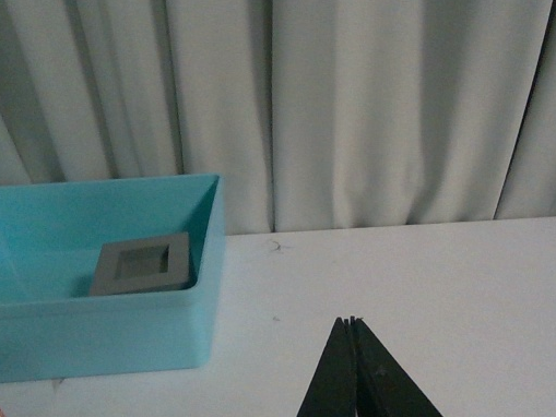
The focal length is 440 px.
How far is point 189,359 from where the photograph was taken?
41.2 centimetres

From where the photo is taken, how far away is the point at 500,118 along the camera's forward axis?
540mm

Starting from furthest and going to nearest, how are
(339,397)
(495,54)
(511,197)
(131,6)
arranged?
(511,197) > (495,54) > (131,6) > (339,397)

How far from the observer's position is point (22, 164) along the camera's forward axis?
580 millimetres

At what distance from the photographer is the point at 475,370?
1.315 feet

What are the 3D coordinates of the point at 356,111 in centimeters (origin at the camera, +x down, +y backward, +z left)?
(-11.9, -54.1, -9.8)

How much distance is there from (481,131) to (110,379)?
1.702ft

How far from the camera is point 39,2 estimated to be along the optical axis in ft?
1.538

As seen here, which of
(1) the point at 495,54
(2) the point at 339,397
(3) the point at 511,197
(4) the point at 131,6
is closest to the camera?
(2) the point at 339,397

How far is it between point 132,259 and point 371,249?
0.305 m

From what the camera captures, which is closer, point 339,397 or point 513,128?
point 339,397

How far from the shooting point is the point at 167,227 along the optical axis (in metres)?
0.596

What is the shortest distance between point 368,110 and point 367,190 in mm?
114

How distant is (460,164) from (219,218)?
32.9 cm

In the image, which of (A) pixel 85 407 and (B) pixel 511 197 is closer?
(A) pixel 85 407

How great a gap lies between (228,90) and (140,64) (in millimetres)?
100

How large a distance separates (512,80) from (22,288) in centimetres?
64.9

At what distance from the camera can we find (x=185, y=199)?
22.68 inches

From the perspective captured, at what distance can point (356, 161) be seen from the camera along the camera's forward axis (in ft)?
1.900

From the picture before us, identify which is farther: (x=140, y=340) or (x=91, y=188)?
(x=91, y=188)

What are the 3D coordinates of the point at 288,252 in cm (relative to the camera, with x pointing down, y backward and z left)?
(6.0, -58.4, -1.5)

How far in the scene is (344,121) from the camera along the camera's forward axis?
1.760ft

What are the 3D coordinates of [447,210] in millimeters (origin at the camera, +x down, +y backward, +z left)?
(3, -622, -246)
